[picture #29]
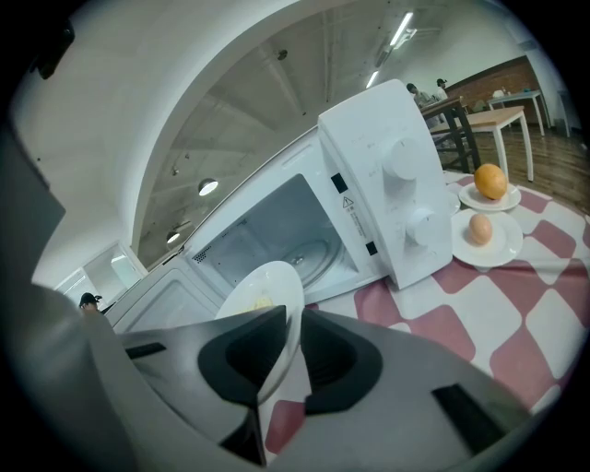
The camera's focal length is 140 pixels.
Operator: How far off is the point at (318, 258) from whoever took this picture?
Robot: 315mm
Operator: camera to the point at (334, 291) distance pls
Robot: 231mm
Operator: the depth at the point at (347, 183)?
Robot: 144mm
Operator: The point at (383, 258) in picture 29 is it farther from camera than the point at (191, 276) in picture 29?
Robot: no
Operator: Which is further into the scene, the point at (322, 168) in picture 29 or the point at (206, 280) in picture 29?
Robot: the point at (206, 280) in picture 29
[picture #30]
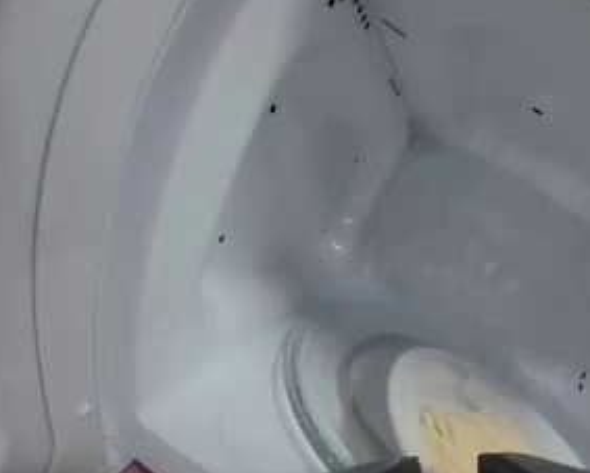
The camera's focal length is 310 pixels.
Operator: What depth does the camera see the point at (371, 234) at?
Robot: 320mm
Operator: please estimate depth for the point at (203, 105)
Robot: 91mm
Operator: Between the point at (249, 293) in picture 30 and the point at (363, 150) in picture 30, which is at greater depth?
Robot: the point at (363, 150) in picture 30
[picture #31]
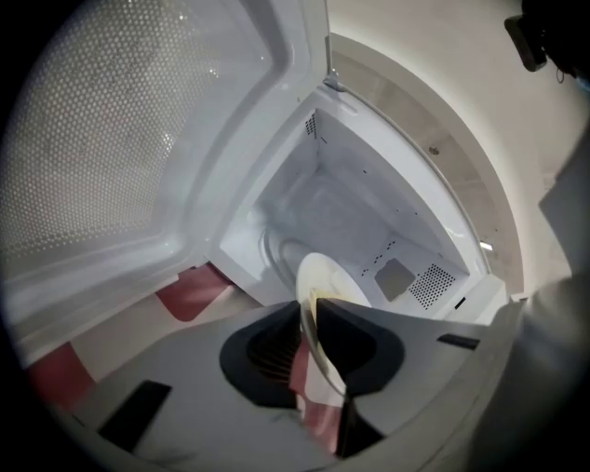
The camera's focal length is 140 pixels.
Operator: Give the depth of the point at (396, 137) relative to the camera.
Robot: 92mm
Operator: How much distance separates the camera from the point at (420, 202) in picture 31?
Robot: 106mm
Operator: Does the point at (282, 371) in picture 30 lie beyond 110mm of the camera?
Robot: yes
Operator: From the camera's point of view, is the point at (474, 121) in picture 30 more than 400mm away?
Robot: no
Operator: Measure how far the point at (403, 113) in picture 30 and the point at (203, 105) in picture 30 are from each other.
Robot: 186mm
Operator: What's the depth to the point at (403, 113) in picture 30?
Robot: 234mm
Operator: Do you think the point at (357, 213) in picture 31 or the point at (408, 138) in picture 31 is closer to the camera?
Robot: the point at (408, 138) in picture 31
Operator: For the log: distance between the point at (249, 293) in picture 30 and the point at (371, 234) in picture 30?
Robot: 167mm
